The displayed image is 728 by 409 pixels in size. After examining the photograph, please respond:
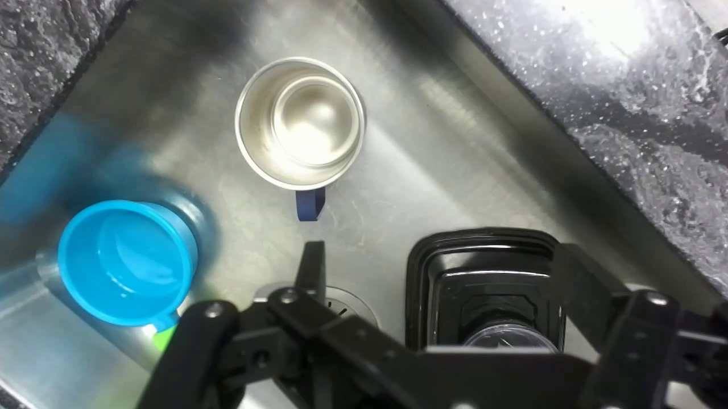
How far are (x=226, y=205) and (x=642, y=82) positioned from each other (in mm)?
342

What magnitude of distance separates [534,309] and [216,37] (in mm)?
363

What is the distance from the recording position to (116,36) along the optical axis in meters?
0.272

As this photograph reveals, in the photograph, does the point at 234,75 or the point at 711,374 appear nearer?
the point at 711,374

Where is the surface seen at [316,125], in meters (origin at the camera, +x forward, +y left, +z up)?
(0.376, 0.043, 0.073)

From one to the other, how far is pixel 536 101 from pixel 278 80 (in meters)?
0.194

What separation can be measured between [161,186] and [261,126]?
5.22 inches

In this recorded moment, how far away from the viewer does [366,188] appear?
15.49 inches

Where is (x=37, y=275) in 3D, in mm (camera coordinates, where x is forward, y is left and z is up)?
(386, 301, -64)

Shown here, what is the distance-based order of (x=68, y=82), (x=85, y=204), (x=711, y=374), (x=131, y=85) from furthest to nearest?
(x=85, y=204) > (x=131, y=85) > (x=68, y=82) > (x=711, y=374)

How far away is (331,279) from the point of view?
0.419 meters

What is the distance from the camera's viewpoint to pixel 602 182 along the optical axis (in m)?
0.248

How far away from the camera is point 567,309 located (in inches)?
5.90

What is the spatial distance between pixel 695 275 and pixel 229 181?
364 mm

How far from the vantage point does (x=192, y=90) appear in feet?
1.233

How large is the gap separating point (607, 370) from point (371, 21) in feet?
1.099

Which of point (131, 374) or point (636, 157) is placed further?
point (131, 374)

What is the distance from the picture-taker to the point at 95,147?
0.361 metres

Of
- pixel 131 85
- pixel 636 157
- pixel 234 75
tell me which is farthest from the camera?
pixel 234 75

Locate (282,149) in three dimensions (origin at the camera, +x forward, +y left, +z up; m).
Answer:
(0.368, 0.071, 0.051)

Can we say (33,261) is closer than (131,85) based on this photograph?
No

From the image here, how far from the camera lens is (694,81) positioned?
0.229 metres

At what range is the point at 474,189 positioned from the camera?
387 mm
